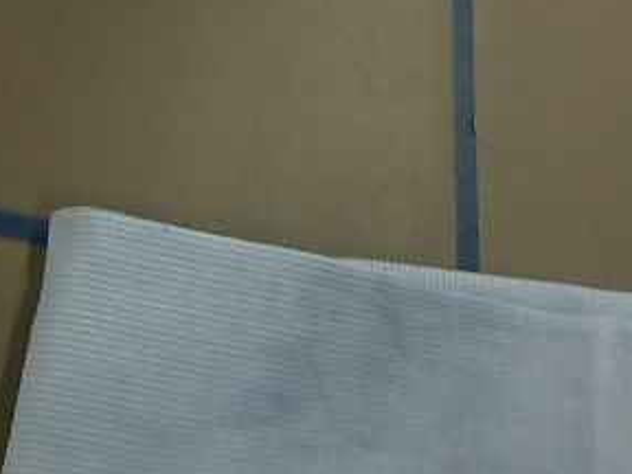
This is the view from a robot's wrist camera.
Looking at this photo, what's the depth of the spot at (464, 27)?
45.2cm.
What distance separates the spot at (95, 328) from the camera?
34.4cm.
Estimate the camera's range to the spot at (275, 431).
35.6cm.
